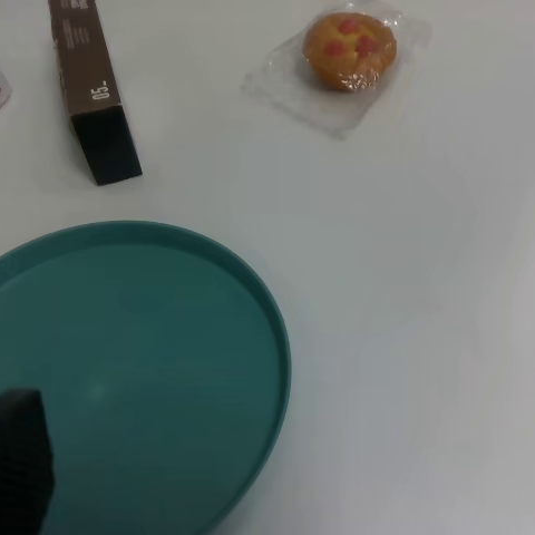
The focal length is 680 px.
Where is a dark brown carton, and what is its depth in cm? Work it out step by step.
Position in the image: (94, 108)
Opposite edges: (63, 96), (115, 82)
Size in the image = sqrt((115 - 63)^2 + (96 - 82)^2) = 54 px
True size ≈ 3.4 cm
Distance = focal length * true size / size in the image = 680 * 3.4 / 54 = 42.8 cm
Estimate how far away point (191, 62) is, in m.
0.576
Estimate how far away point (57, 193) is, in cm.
49.3
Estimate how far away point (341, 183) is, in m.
0.495
